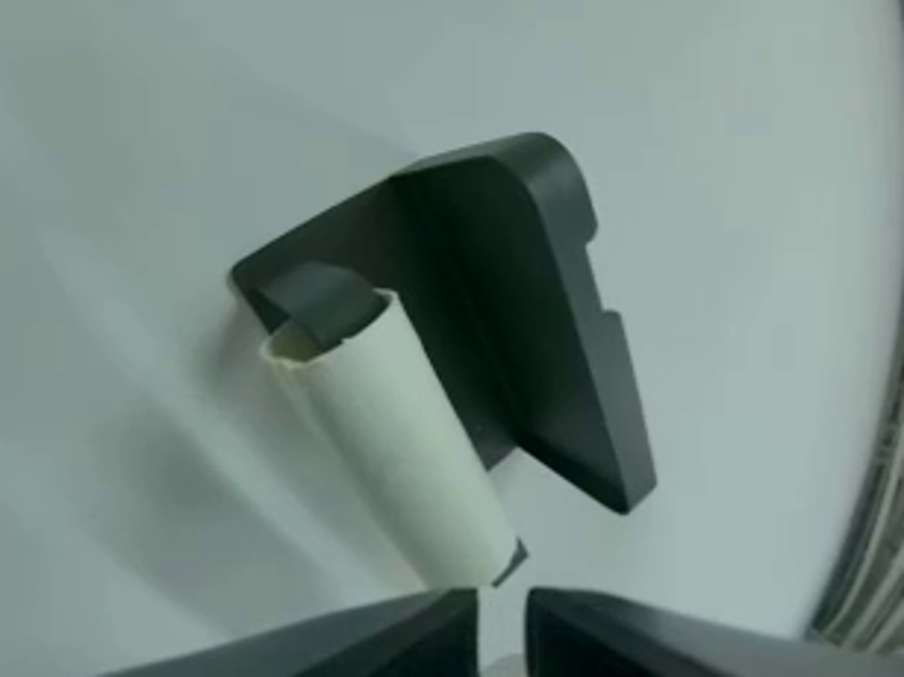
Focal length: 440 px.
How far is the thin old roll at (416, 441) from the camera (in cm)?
12.0
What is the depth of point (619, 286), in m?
0.27
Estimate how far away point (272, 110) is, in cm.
14.5
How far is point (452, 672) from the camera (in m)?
0.09
